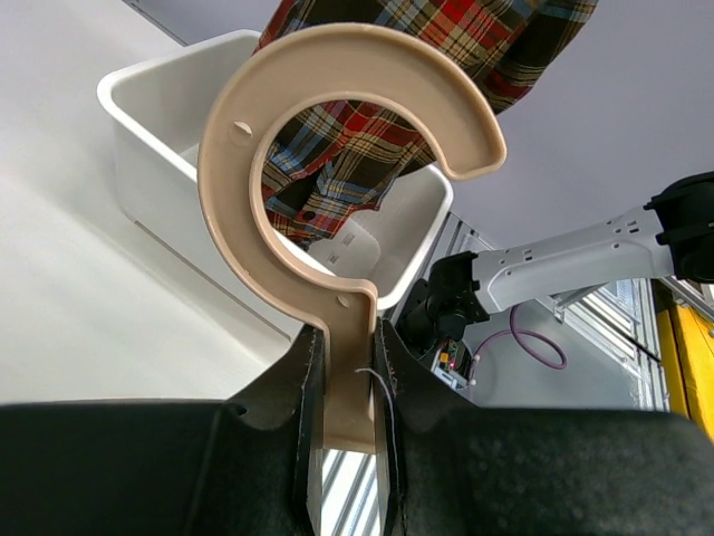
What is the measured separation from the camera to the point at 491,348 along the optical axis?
69.3 cm

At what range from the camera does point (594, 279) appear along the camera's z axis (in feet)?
1.460

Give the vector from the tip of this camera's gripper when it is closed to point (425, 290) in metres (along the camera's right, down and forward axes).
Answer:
(0.102, 0.009, 0.504)

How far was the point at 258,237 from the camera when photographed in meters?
0.119

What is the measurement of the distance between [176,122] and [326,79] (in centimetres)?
49.8

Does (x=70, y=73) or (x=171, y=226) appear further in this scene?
(x=70, y=73)

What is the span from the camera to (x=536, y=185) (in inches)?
29.25

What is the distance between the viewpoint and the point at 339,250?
0.621 metres

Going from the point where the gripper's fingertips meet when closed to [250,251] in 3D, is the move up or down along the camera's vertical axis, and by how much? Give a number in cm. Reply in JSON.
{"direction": "up", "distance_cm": 2.5}

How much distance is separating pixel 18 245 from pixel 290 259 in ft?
1.523

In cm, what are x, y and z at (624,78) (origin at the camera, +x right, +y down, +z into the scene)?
(36.8, -26.8, 59.6)

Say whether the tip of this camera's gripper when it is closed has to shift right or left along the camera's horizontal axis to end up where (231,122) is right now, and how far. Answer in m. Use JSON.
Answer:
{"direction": "left", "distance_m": 0.030}

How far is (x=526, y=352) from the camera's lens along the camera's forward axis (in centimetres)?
72.8

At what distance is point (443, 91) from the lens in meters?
0.099

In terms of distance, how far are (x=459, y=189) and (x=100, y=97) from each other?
1.954 feet

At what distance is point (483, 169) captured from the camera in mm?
104

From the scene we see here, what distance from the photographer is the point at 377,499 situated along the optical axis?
1.557 ft

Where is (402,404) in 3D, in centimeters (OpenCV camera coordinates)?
(0.8, 2.3, 7.7)

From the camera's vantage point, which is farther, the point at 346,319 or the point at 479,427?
the point at 346,319

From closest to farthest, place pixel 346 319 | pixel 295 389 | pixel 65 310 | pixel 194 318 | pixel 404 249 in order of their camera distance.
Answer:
pixel 295 389, pixel 346 319, pixel 65 310, pixel 194 318, pixel 404 249

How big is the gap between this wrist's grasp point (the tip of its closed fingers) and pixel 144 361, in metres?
0.370

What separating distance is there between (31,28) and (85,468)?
2.657 feet

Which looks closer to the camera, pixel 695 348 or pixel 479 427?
pixel 479 427

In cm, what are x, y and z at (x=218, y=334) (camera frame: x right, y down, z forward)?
(-16.0, 7.1, 49.3)

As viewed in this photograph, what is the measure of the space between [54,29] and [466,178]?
2.546 ft

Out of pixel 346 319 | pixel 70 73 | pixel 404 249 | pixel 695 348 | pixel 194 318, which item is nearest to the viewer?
pixel 346 319

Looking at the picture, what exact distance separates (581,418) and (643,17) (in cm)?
70.6
